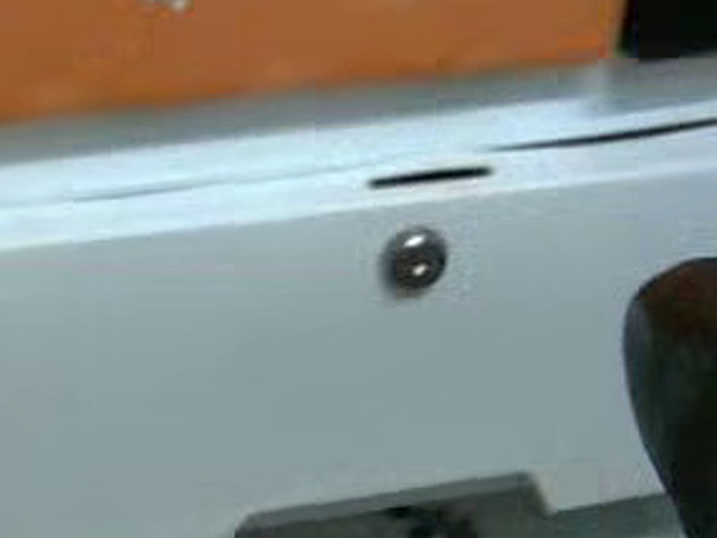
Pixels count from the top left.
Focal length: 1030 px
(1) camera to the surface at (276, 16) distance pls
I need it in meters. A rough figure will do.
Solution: Around 0.29m.
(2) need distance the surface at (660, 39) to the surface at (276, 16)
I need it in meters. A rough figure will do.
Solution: About 0.13m apart.
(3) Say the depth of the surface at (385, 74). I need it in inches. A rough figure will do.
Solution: Looks like 12in.
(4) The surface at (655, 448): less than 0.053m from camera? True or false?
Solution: False
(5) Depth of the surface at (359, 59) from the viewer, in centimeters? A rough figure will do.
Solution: Estimated at 31cm.
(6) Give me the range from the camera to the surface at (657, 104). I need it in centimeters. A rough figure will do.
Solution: It's about 36cm away.
